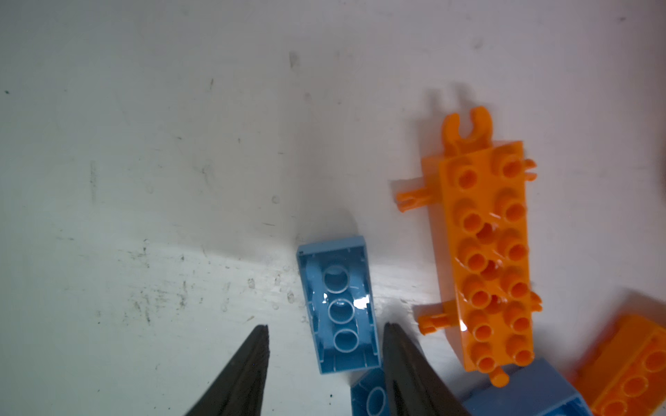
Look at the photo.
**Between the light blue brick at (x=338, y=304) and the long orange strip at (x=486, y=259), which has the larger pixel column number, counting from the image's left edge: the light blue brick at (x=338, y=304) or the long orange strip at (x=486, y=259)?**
the long orange strip

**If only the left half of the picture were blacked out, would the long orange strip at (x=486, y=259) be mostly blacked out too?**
no

